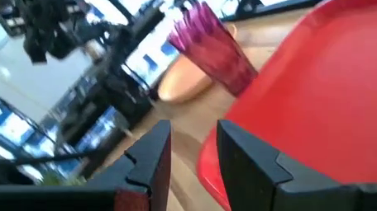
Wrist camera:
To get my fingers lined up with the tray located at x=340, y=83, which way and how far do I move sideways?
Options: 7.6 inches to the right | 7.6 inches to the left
7.6 inches to the right
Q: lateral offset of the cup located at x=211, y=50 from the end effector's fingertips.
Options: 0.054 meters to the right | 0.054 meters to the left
0.054 meters to the right
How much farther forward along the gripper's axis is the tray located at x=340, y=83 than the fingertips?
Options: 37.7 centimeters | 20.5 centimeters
20.5 centimeters
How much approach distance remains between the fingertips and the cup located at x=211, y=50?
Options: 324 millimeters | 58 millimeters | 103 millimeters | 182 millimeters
324 millimeters
